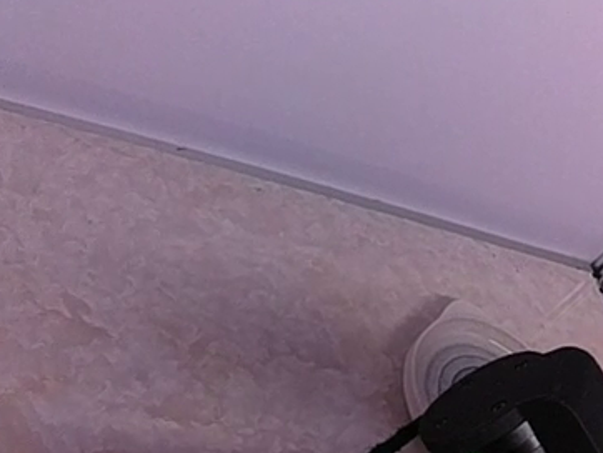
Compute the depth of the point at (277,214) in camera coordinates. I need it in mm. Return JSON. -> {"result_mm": 579}
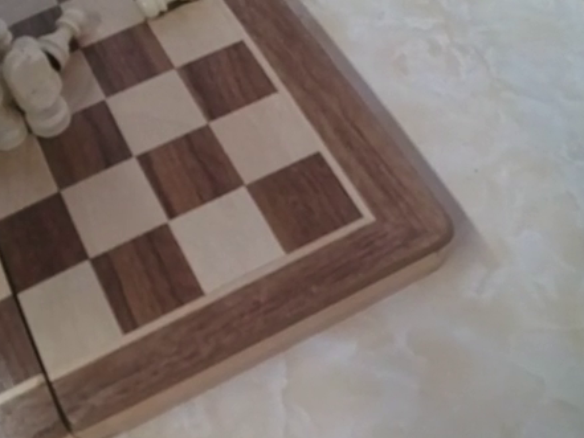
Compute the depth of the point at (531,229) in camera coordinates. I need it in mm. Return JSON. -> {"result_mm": 256}
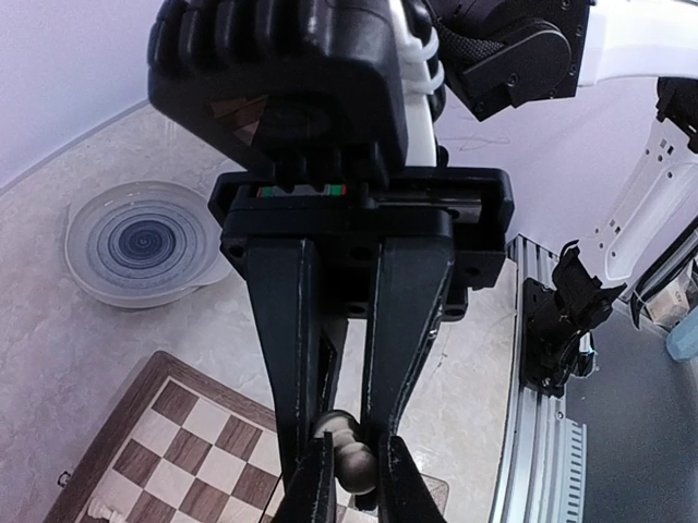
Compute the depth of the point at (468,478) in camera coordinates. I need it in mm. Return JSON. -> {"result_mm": 331}
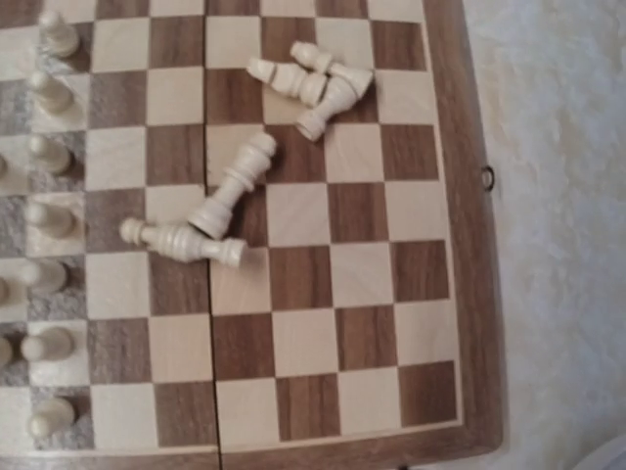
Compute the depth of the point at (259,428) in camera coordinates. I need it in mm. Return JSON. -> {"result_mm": 223}
